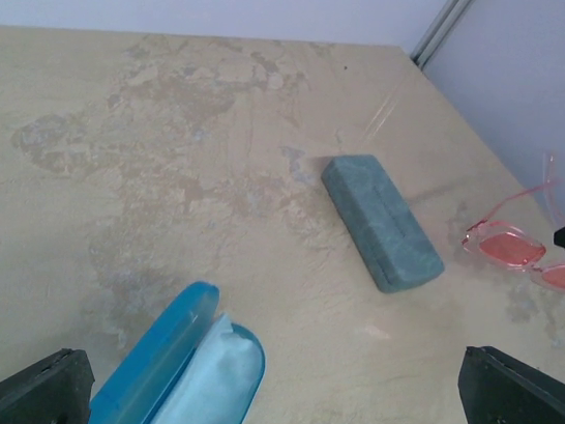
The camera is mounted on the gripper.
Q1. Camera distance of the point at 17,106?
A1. 38.4 centimeters.

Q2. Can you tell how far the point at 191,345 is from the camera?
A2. 27.6 centimeters.

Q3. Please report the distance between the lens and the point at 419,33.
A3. 78.3 centimeters.

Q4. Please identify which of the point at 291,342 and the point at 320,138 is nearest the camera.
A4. The point at 291,342.

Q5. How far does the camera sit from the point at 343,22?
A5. 67.2 centimeters.

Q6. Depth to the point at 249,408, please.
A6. 29.5 centimeters.

